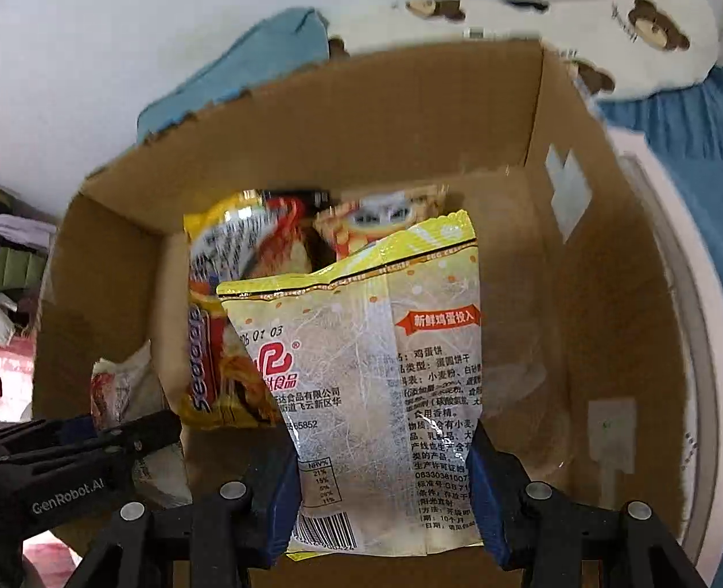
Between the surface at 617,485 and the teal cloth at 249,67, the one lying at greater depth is the teal cloth at 249,67.
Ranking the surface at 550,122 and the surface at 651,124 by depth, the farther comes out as the surface at 651,124.
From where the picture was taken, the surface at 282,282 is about 4.0 in away.
